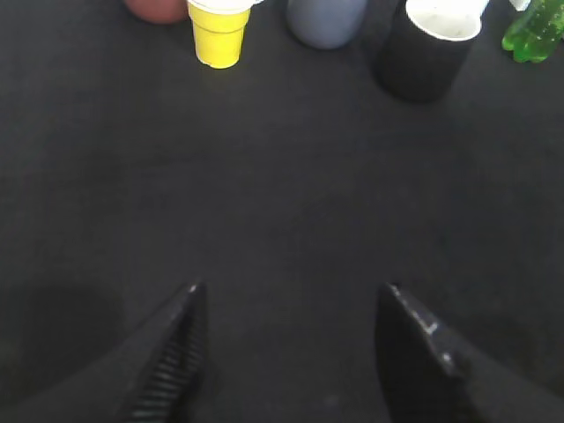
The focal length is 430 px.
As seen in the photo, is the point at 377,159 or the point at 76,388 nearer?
the point at 76,388

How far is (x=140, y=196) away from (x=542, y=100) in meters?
0.47

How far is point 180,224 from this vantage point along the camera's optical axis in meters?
0.37

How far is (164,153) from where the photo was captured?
15.83 inches

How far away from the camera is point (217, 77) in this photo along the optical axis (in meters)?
0.46

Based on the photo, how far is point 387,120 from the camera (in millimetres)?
465

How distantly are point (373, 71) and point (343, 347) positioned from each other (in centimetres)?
31.7

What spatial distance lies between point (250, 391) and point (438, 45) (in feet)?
1.19

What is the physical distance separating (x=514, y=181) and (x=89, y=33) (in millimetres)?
472

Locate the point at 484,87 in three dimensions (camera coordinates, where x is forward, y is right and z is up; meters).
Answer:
(0.517, 0.239, 0.129)

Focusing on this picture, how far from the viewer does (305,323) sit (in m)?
0.34

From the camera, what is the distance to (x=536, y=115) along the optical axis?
504 mm

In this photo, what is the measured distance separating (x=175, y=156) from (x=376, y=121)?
21.2cm

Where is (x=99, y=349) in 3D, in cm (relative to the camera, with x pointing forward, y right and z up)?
(30.7, -12.9, -10.7)

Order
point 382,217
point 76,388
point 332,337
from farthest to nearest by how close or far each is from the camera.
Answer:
point 382,217, point 332,337, point 76,388

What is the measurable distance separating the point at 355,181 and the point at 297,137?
7.3cm

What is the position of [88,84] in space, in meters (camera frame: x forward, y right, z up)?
(0.433, -0.192, 0.112)

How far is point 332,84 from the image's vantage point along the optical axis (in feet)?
1.58

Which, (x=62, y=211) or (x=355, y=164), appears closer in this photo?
(x=62, y=211)

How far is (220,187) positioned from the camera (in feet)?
1.28

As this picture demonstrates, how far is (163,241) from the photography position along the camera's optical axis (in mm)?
356

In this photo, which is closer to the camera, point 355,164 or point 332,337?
point 332,337

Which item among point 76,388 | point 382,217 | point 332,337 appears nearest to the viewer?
point 76,388
